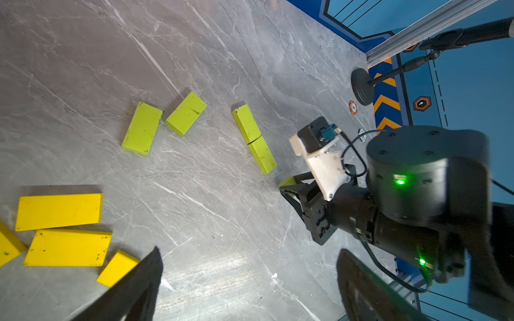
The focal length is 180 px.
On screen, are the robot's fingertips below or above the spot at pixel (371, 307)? above
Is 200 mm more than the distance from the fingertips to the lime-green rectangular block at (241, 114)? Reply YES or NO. NO
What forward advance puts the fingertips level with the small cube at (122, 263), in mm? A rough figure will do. 66
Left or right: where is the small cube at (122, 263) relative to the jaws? left
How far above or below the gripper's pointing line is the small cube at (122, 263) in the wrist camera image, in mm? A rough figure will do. down by 100
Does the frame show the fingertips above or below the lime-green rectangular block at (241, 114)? below
